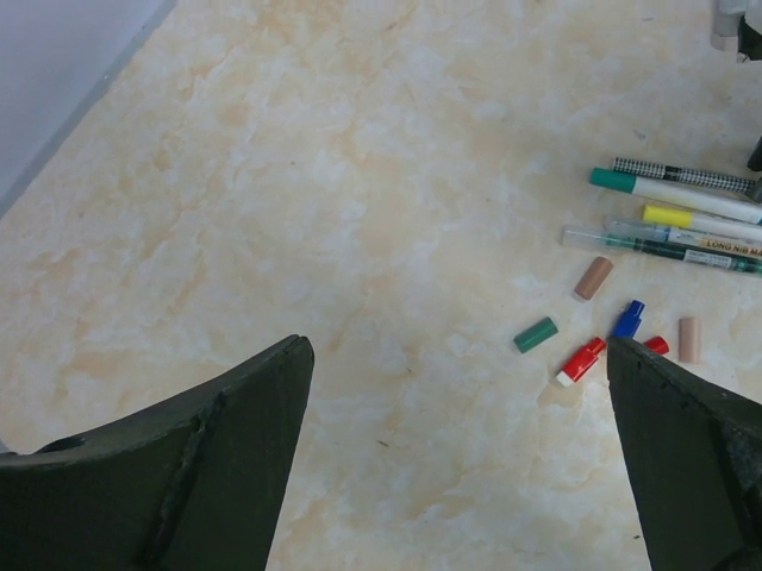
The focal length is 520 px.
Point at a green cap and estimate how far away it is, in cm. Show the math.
Position in the image: (618, 181)
Opposite edges: (590, 175), (634, 185)
Size in pixels = sqrt((634 - 590)^2 + (185 - 175)^2) = 45 px
Real size ≈ 3.1 cm
Distance = focal length * real size / size in pixels = 520 * 3.1 / 45 = 35.8 cm
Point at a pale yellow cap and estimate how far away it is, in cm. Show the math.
Position in the image: (670, 217)
Opposite edges: (644, 213), (690, 220)
Size in pixels = sqrt((690 - 644)^2 + (220 - 213)^2) = 47 px
Real size ≈ 3.1 cm
Distance = focal length * real size / size in pixels = 520 * 3.1 / 47 = 34.3 cm
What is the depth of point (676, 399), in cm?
10.1
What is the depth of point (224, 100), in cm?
42.8
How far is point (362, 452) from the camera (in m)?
0.37
